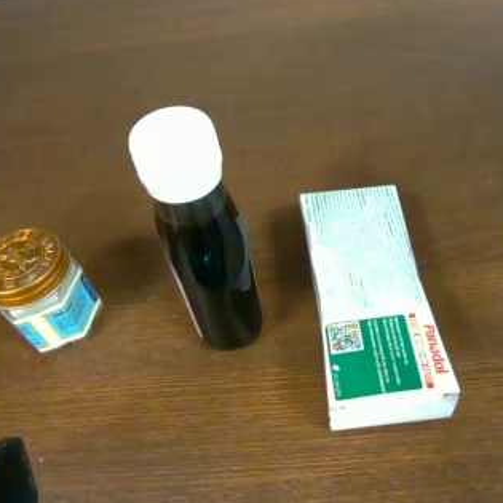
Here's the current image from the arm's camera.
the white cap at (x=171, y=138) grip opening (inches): 1.1
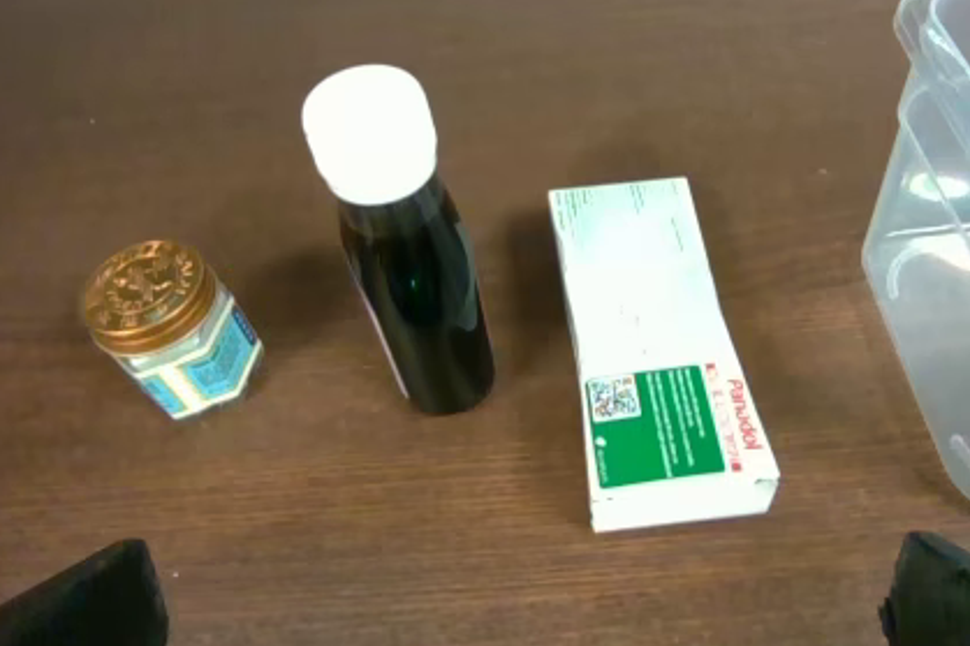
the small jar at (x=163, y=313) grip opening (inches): 1.5
